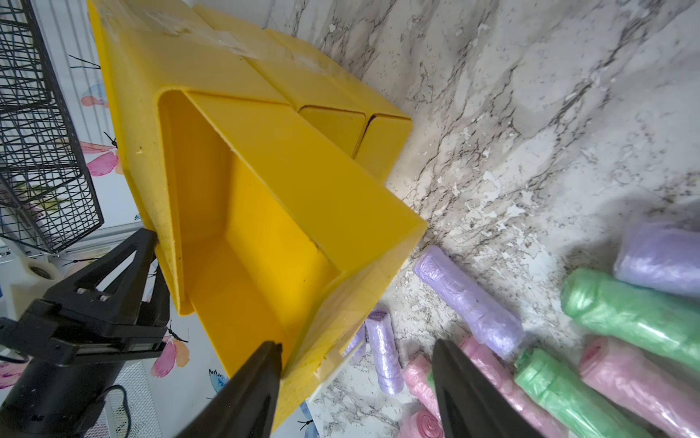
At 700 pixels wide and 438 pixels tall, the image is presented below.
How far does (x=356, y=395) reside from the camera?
45.4 centimetres

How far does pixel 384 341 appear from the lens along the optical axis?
33.4 cm

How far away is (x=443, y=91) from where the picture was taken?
0.792 ft

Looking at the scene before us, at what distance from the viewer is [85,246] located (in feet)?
1.897

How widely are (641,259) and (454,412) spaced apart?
16.5 cm

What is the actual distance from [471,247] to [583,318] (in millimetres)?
97

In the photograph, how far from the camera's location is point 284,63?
0.212 m

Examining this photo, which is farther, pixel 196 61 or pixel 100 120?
pixel 100 120

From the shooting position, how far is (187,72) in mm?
126

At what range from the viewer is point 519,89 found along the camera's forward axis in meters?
0.200

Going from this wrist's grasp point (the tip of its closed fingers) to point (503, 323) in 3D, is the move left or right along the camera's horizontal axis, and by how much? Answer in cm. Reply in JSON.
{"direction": "right", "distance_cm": 13.3}

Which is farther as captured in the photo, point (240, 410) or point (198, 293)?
point (198, 293)

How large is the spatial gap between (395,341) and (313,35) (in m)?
0.422

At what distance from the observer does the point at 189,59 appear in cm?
14.0

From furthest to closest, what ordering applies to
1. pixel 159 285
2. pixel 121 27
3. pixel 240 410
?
pixel 159 285 → pixel 121 27 → pixel 240 410

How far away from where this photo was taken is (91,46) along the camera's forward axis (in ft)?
1.091

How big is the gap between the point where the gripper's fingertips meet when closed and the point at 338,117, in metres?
0.151

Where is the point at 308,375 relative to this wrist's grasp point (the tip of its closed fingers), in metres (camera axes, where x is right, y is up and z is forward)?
(-0.024, -0.029, 0.037)

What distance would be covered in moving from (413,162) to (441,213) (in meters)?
0.061

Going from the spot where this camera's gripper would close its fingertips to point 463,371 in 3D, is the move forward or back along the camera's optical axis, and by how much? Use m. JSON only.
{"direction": "back", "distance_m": 0.022}

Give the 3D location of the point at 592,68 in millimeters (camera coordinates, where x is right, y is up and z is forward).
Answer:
(167, 96, 169)

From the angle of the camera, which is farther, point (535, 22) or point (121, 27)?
point (535, 22)

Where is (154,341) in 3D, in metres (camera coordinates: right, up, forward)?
(-0.185, -0.108, 0.229)

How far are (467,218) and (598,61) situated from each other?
5.49 inches

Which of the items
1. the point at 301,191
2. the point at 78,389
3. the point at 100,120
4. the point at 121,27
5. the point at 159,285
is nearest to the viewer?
the point at 301,191

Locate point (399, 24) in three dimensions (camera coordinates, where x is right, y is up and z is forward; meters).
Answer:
(0.050, 0.190, 0.259)

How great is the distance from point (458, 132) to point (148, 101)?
237 mm
